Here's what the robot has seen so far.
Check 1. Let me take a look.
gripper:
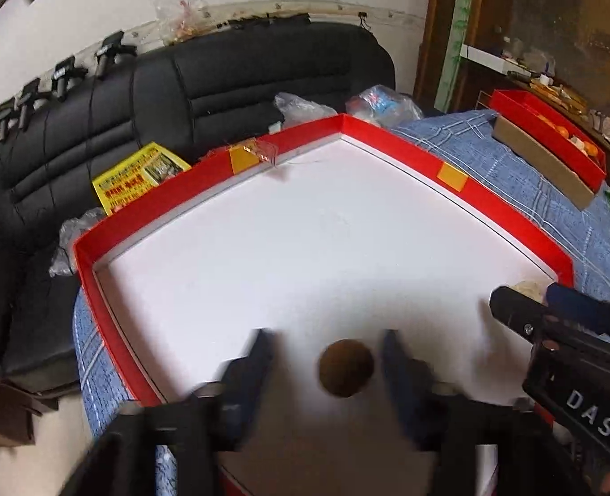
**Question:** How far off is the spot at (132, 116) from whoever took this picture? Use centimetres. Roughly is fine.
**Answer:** It's roughly 71 cm from the lens.

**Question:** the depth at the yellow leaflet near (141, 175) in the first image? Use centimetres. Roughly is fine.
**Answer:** Depth: 63 cm.

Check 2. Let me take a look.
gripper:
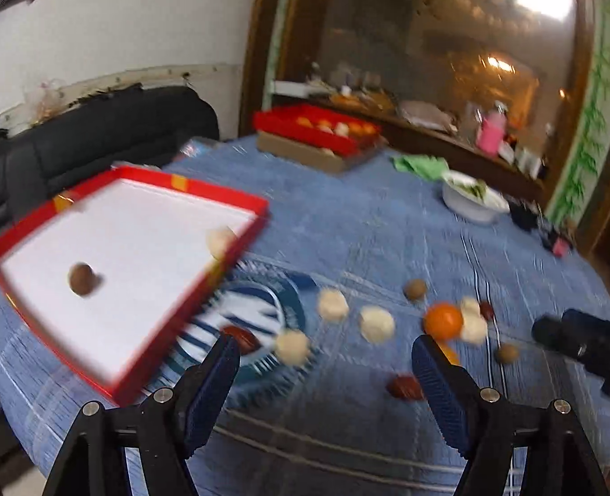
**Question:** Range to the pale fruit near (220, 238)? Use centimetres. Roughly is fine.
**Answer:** 25 cm, roughly.

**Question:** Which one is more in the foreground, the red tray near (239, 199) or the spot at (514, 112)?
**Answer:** The red tray near (239, 199) is closer to the camera.

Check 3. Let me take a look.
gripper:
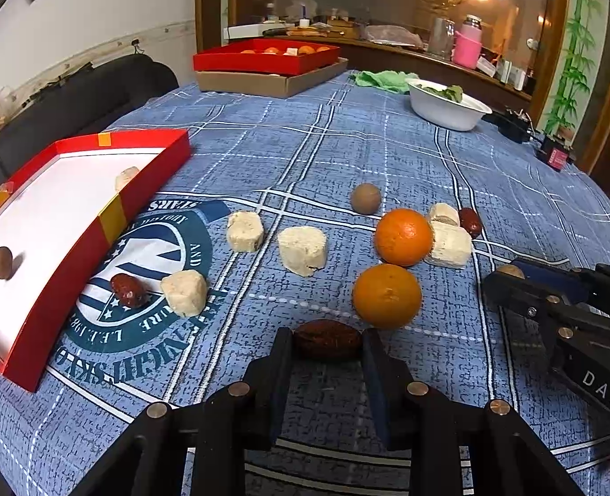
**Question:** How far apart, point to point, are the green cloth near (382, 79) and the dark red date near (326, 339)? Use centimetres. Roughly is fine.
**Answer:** They're about 57 cm apart.

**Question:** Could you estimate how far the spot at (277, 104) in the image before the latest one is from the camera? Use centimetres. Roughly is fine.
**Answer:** About 120 cm from the camera.

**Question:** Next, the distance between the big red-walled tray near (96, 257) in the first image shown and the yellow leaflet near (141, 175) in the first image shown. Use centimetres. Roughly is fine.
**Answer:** roughly 62 cm

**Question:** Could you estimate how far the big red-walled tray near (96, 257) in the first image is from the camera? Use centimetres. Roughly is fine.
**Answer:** That's 14 cm.

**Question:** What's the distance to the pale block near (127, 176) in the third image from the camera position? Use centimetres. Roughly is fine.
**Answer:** 19 cm or so.

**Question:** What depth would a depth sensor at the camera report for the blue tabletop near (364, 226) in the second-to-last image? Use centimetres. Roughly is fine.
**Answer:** About 35 cm.

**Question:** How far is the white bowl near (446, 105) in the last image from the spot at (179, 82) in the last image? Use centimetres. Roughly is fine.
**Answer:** Straight line: 148 cm.

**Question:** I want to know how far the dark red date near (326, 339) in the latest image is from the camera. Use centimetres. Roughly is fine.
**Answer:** 11 cm.

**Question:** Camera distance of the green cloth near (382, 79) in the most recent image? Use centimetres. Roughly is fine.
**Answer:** Approximately 49 cm.

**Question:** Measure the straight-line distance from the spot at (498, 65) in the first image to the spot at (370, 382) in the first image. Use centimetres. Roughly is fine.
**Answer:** The distance is about 109 cm.

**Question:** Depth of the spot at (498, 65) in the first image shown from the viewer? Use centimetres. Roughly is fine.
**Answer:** Around 63 cm.

